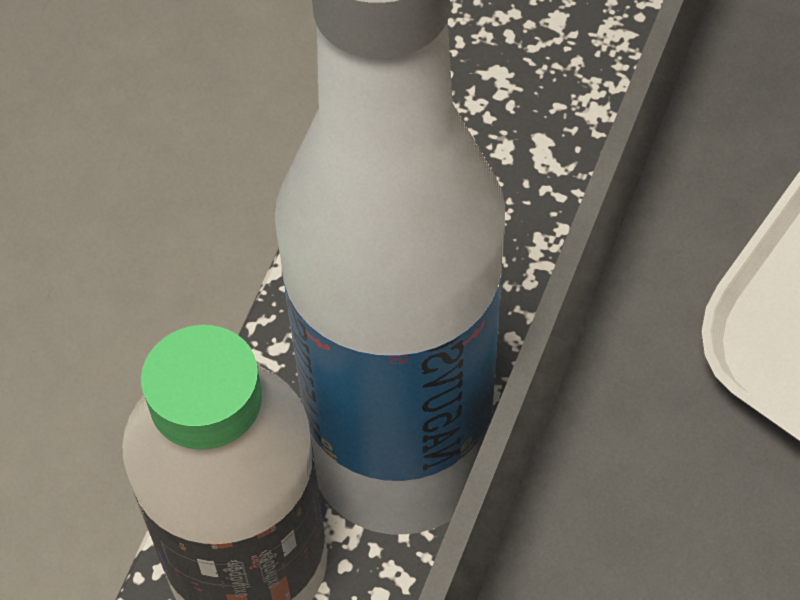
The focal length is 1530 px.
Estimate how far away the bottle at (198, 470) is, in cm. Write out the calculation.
Real span ≈ 5.1 cm
Edge pixels: (129, 480), (313, 454)
Apparent span = sqrt((313 - 129)^2 + (480 - 454)^2) = 186 px
Distance = focal length * real span / apparent span = 1530 * 5.1 / 186 = 42.0 cm
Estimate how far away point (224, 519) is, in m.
0.41
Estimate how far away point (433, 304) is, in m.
0.39
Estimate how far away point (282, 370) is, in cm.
53.3
